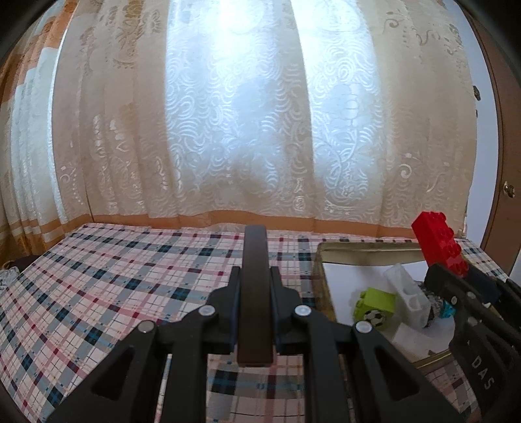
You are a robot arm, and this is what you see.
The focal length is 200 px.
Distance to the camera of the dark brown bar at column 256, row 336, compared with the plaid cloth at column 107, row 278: closer.
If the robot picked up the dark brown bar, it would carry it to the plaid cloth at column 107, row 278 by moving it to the left in the frame.
